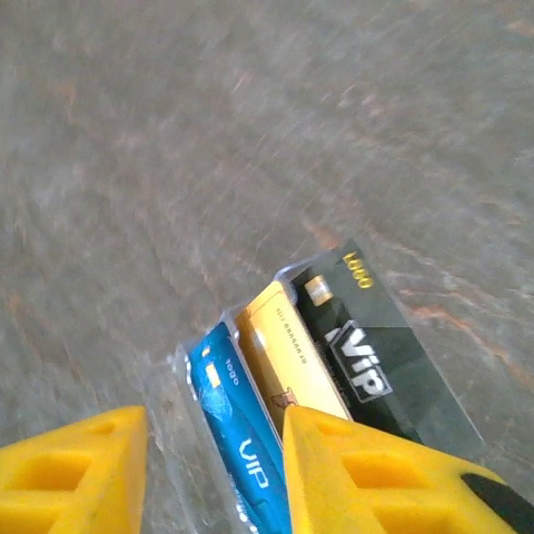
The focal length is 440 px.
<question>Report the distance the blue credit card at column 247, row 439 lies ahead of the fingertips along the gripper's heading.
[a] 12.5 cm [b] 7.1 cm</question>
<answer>[b]</answer>
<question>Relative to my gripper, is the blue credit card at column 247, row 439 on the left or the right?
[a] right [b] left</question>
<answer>[a]</answer>
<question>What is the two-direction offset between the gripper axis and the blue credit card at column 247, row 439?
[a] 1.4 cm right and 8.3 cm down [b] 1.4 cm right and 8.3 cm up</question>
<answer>[a]</answer>
